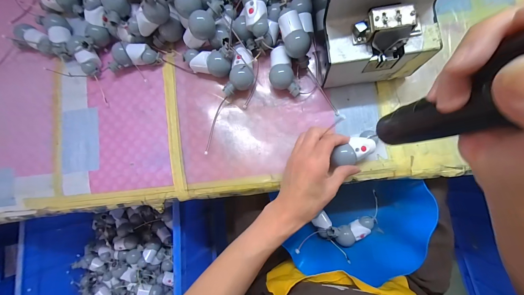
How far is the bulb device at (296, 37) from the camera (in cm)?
31.8
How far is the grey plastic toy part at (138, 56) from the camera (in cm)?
36.9
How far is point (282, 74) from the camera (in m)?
0.32
